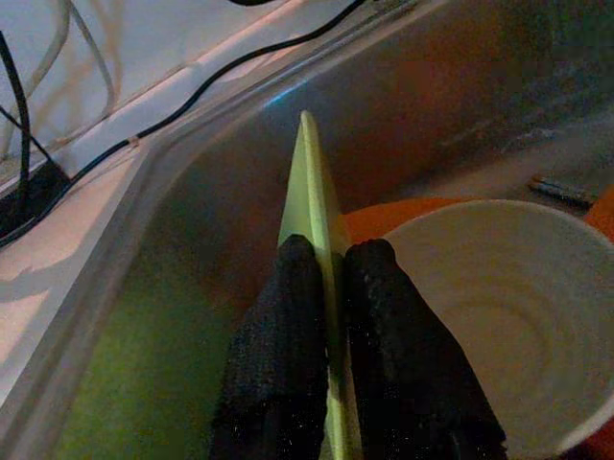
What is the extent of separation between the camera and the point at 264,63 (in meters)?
0.38

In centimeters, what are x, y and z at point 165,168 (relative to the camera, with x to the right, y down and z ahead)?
(-11.5, -5.0, 31.7)

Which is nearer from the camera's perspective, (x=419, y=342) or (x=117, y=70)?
(x=419, y=342)

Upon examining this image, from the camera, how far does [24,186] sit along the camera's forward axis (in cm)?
40.2

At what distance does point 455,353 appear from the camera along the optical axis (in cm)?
6.2

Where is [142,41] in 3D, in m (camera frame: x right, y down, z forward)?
(-0.160, -0.186, 0.376)

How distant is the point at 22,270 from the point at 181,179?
0.15 meters

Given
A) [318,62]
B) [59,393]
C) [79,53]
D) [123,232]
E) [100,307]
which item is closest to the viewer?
[59,393]

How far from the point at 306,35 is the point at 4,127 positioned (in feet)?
1.09

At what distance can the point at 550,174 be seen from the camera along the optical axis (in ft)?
1.12

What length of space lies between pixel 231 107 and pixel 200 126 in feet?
0.11

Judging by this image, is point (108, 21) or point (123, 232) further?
point (108, 21)

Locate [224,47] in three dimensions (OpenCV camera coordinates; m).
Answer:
(-0.080, -0.183, 0.383)

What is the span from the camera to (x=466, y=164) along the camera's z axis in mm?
378

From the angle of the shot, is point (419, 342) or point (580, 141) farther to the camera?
point (580, 141)

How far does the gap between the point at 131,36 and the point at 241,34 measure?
0.349 feet

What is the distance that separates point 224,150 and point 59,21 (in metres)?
0.20

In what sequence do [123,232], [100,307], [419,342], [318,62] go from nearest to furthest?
[419,342] < [100,307] < [123,232] < [318,62]

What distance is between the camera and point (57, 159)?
0.42m

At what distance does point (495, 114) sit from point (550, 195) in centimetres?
8.8

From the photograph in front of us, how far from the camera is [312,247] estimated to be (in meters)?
0.09

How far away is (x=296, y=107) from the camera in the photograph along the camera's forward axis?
1.068 feet

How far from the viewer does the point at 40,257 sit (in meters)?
0.31
